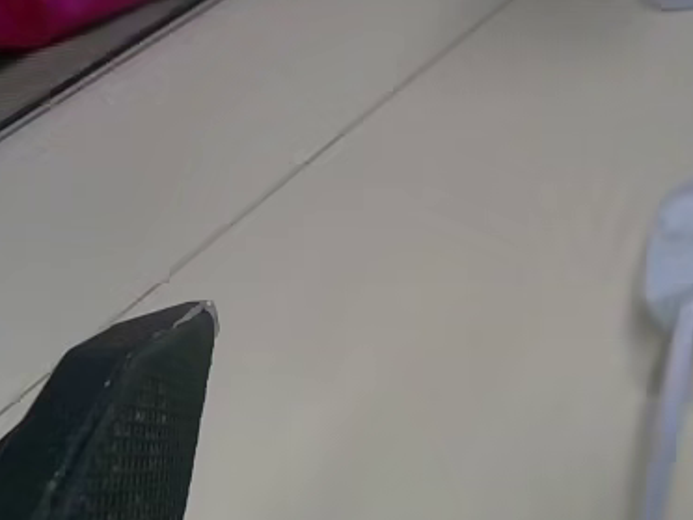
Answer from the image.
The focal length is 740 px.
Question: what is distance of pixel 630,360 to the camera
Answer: 19.5 cm, roughly.

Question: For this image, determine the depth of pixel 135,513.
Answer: Close to 7.4 cm.

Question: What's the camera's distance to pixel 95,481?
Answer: It's about 6.7 cm away.

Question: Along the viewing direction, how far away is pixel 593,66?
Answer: I'd estimate 29.4 cm.

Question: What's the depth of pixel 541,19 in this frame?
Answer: 32.9 cm, roughly.

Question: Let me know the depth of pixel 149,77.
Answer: 38.3 cm, roughly.

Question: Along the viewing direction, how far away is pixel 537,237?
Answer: Looks like 23.6 cm.

